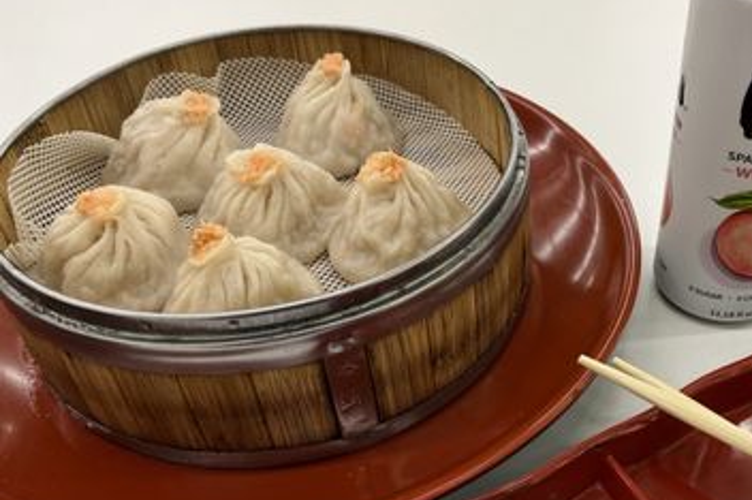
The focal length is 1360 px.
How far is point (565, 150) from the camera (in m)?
0.570
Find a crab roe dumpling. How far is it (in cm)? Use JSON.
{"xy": [236, 274], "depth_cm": 45.0}
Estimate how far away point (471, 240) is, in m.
0.449
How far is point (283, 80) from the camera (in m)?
0.557
